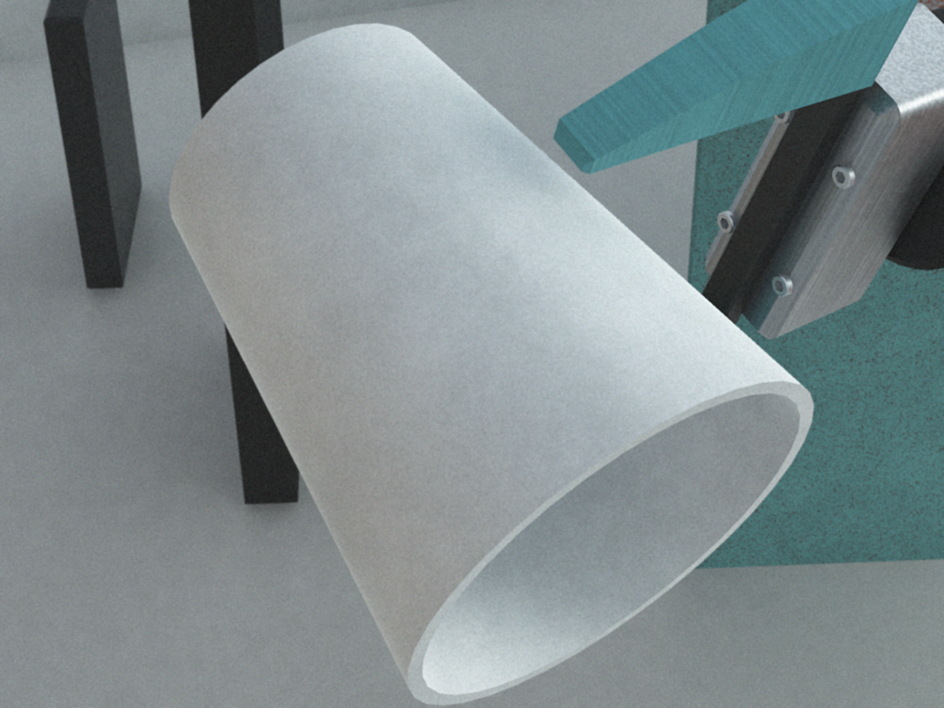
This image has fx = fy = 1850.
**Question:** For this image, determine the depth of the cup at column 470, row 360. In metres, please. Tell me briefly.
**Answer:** About 0.295 m from the camera.

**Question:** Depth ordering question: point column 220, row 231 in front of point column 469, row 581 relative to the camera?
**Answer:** no

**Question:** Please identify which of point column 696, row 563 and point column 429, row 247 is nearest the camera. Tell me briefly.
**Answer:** Point column 429, row 247 is closest.

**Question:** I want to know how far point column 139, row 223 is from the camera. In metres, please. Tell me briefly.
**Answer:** That's 2.412 m.

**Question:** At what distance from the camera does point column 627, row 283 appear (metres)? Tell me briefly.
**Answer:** Roughly 0.305 m.

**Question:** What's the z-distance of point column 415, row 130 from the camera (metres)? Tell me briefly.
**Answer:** Point column 415, row 130 sits about 0.323 m away.

